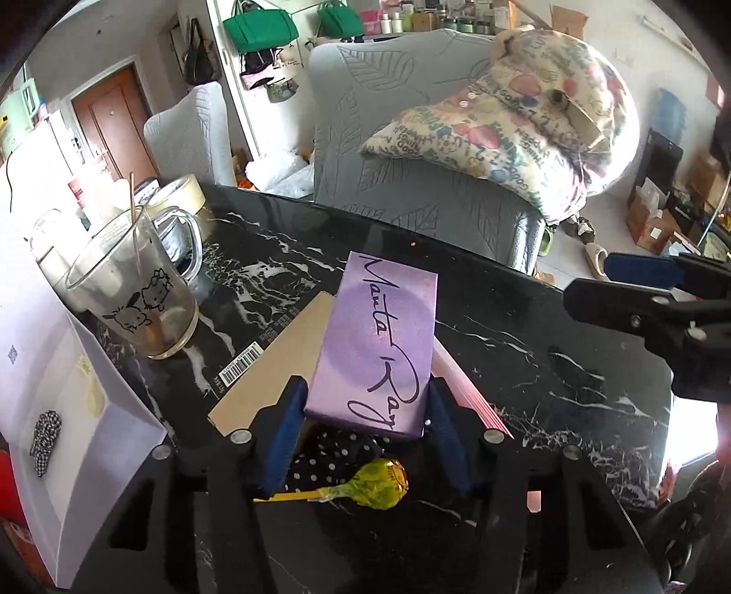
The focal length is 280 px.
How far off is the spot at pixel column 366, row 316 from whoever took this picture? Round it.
approximately 5 inches
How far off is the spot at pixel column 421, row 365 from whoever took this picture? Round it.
approximately 5 inches
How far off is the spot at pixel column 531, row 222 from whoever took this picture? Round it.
approximately 12 inches
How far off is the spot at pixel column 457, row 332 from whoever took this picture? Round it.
approximately 7 inches
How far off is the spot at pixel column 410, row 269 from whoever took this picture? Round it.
approximately 6 inches
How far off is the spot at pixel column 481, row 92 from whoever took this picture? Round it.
approximately 9 inches
